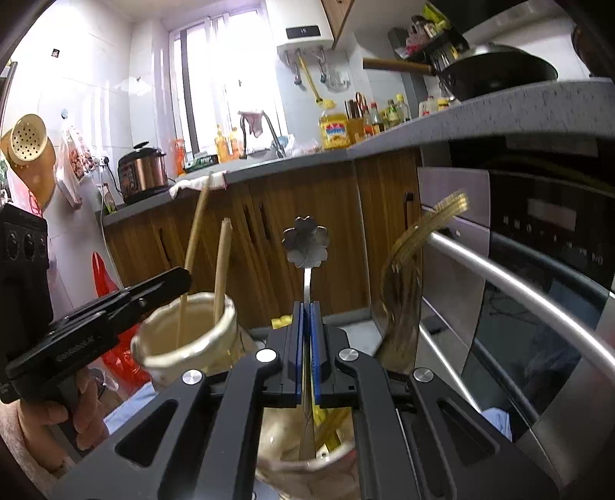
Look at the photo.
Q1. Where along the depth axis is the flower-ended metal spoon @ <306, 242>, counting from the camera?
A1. Its depth is about 0.137 meters.

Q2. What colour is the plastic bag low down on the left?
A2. Bright red.

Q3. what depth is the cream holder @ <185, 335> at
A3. Depth: 0.161 meters.

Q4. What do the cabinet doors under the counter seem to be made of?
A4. They seem to be made of wood or a wood-look material.

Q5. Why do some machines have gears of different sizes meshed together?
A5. Meshing gears of different sizes lets a machine trade turning speed for turning force, or the other way round.

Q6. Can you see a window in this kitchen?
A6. Yes, at the back.

